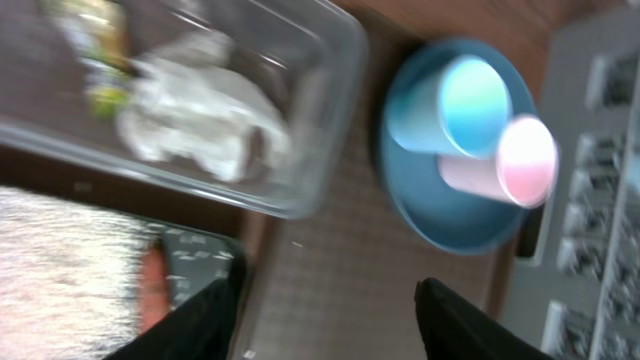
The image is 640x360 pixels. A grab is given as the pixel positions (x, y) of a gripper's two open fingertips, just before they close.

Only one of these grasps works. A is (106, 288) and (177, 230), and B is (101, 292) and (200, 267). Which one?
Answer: B

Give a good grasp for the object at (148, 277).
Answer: [[122, 285], [184, 277]]

